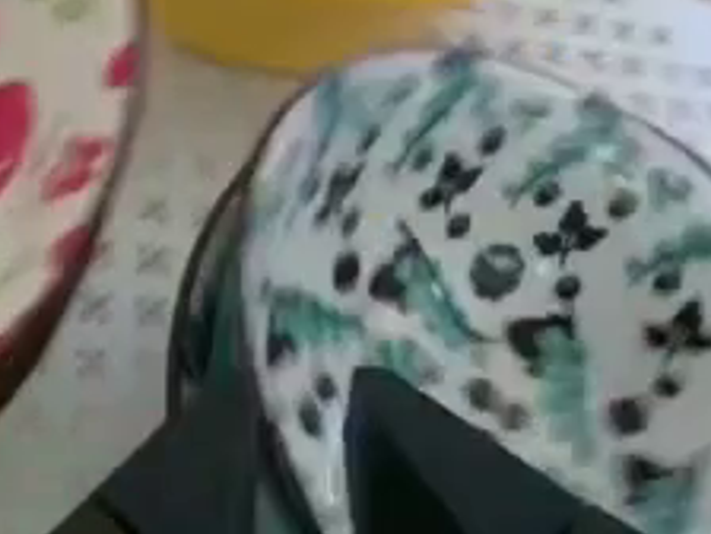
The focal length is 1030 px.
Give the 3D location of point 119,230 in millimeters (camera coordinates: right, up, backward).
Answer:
(-48, 7, -204)

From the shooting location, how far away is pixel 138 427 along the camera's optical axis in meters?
0.19

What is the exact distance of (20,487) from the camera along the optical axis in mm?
175

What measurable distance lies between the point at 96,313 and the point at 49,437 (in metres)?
0.03

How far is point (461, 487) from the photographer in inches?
3.07

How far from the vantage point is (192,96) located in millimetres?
224

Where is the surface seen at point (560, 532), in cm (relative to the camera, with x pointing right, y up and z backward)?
(1.3, -1.8, -7.2)

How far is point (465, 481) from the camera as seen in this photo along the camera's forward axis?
0.260ft

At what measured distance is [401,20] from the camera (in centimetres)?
22.1

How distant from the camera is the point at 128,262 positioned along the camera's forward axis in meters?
0.20

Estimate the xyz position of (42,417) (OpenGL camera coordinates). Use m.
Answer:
(-0.057, -0.028, -0.182)

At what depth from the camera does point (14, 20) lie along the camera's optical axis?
0.448 feet

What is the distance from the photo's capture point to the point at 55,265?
108mm
